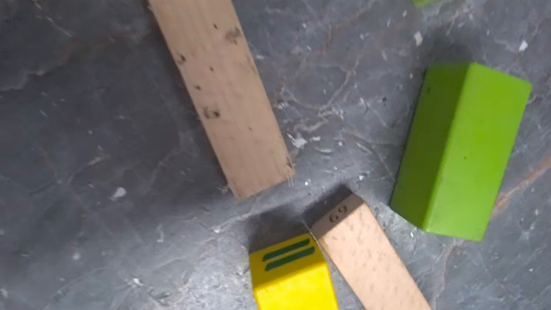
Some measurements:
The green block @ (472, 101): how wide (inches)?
around 1.5 inches
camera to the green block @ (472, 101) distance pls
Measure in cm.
around 13.3 centimetres
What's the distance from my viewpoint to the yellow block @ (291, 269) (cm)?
around 13.5 centimetres
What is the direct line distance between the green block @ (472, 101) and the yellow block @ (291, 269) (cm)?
around 8.7 centimetres
